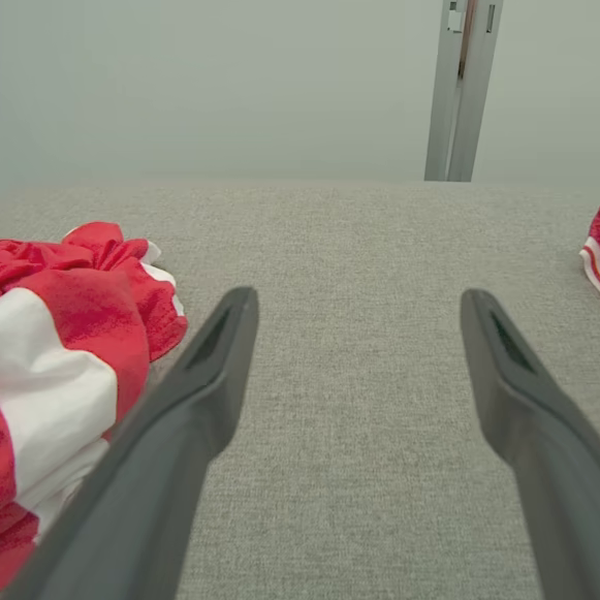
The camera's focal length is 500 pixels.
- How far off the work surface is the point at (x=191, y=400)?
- Its height is 14.5 cm.
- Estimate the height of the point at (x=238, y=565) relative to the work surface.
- It's 0.0 cm up.
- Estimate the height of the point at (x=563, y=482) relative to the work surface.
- Its height is 14.4 cm.
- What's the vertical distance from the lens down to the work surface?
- It's 20.8 cm up.
